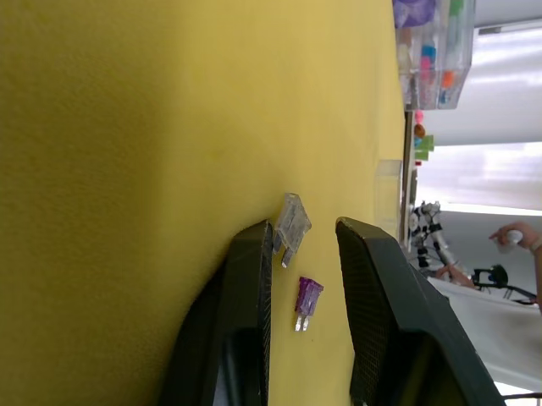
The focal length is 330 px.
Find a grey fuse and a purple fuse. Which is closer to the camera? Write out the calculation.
Grey fuse: at (293, 227), depth ≈ 10.1 cm
Purple fuse: at (307, 297), depth ≈ 12.4 cm
Compare the depths: 10.1 < 12.4
Answer: grey fuse
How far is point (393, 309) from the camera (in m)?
0.059
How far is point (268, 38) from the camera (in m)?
0.093
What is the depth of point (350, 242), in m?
0.087
